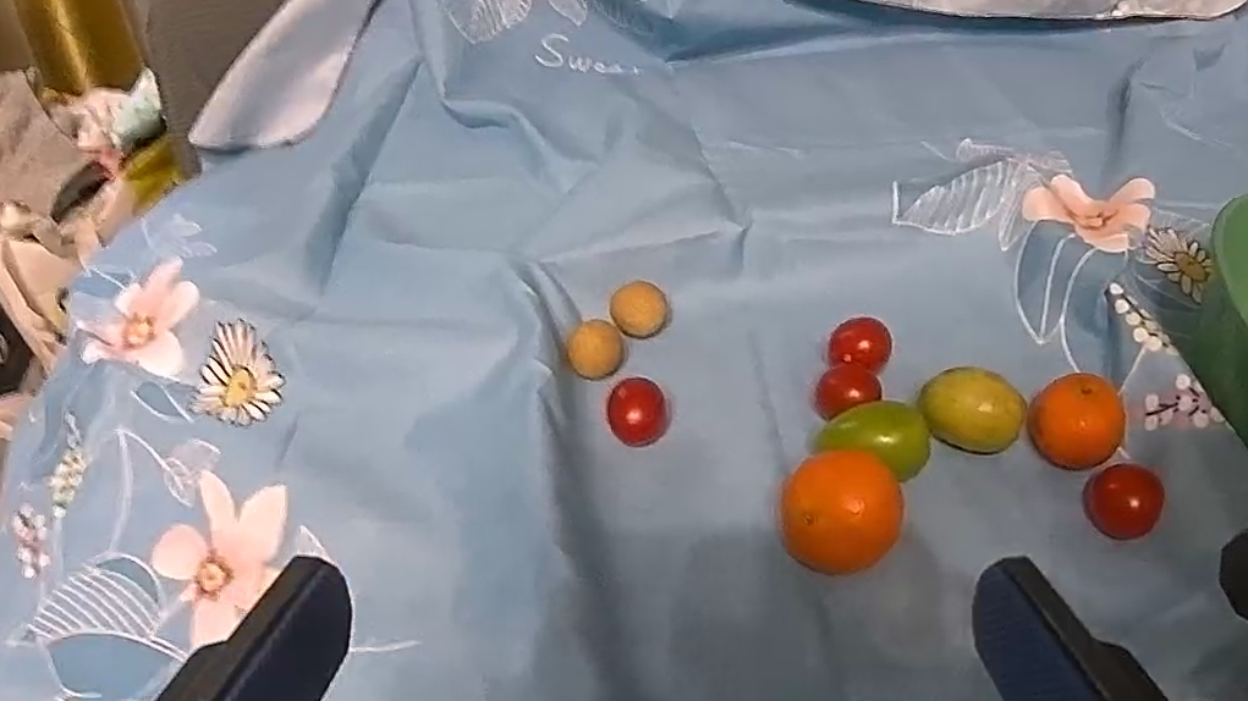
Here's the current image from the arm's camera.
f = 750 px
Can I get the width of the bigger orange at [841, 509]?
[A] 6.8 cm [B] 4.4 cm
[B] 4.4 cm
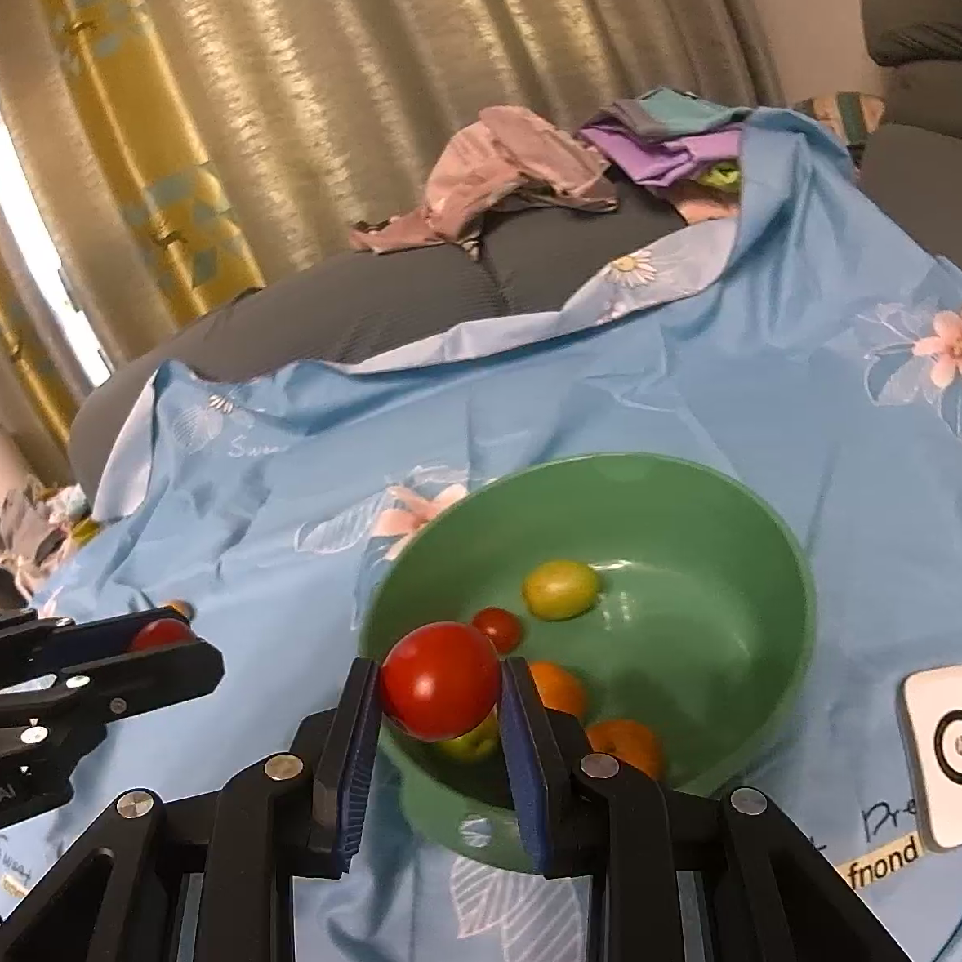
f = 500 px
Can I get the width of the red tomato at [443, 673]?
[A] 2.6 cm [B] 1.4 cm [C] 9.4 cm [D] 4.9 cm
[A] 2.6 cm
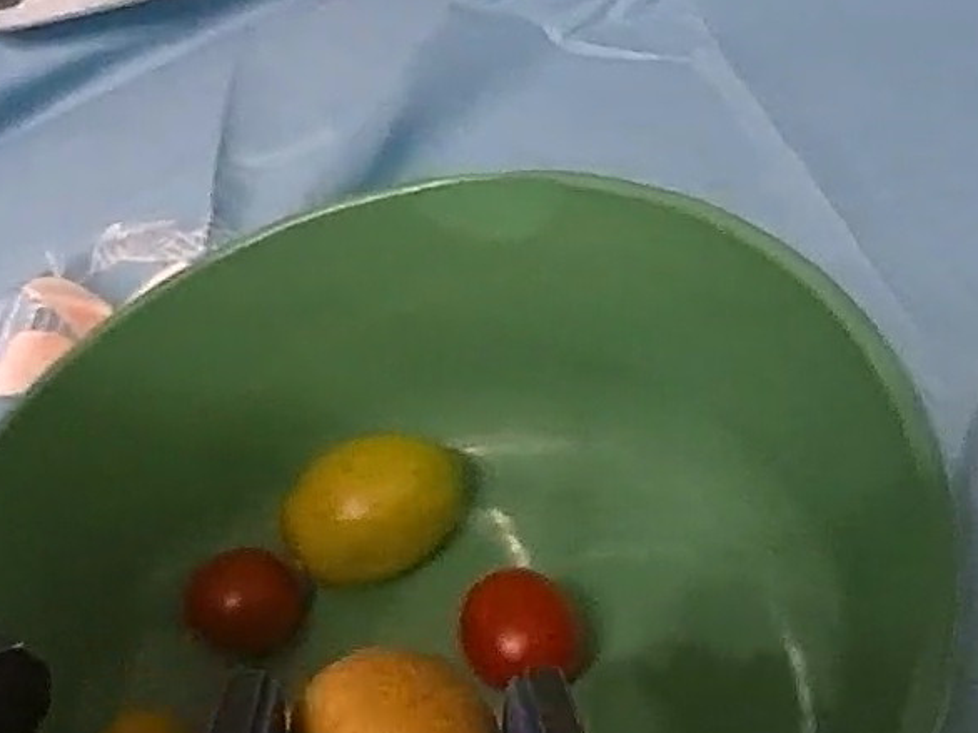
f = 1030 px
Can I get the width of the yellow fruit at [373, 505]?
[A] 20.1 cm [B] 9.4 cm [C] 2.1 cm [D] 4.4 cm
[D] 4.4 cm
